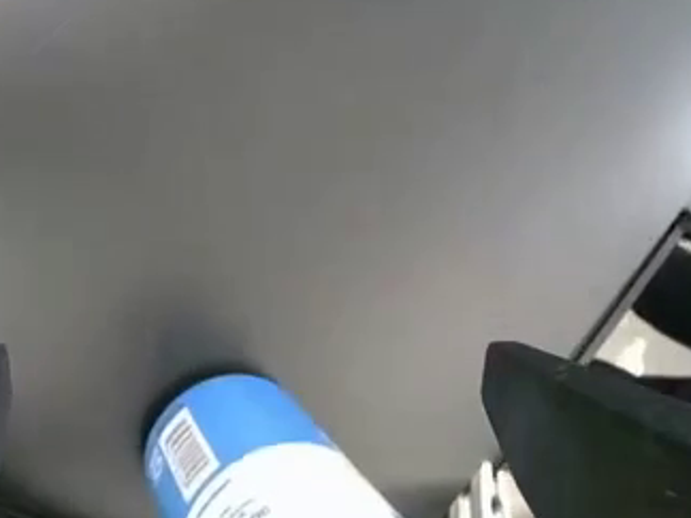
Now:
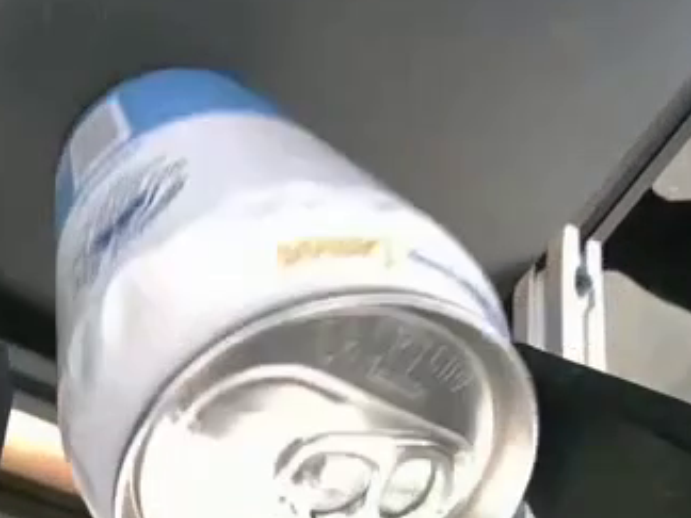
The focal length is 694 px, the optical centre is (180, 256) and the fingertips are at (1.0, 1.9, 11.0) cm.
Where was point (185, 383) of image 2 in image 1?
out of view
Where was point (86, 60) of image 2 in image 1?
[156, 364]
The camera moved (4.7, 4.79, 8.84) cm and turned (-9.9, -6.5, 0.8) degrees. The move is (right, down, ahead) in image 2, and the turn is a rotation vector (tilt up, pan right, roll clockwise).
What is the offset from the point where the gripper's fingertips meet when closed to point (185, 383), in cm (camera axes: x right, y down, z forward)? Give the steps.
In image 1: out of view, so can't triangulate
Depth by eye ≈ 7.9 cm
Right of the camera = (x - centre x) × depth / focal length = (185 - 180) × 7.9 / 694 = 0.1 cm
Down from the camera = (y - centre y) × depth / focal length = (383 - 256) × 7.9 / 694 = 1.4 cm
Offset = (right, down, depth) - fingertips = (0.1, 1.4, 7.9) - (1.0, 1.9, 11.0) = (-0.9, -0.5, -3.1) cm
Between the fingers? maybe
